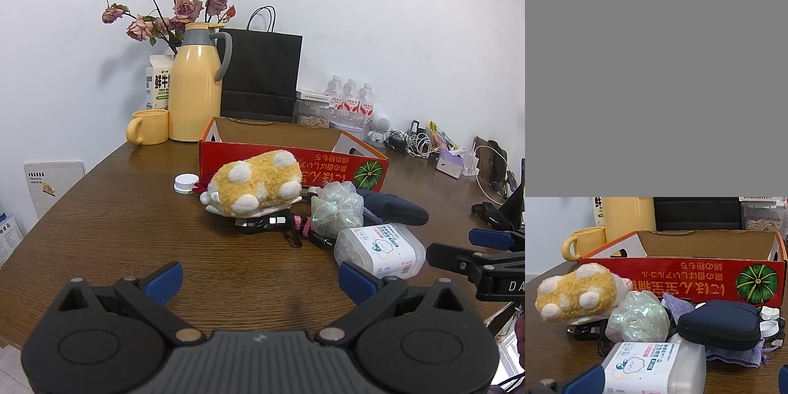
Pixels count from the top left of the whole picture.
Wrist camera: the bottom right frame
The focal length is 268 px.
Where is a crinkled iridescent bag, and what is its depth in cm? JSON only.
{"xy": [638, 318], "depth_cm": 25.1}
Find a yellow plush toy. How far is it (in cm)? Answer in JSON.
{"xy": [577, 293], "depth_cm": 27.9}
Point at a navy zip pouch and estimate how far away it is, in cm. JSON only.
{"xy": [721, 329], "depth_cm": 21.8}
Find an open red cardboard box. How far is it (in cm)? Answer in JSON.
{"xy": [688, 279], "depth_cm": 38.4}
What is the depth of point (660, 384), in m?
0.188
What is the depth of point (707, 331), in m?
0.221
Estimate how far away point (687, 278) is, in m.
0.384
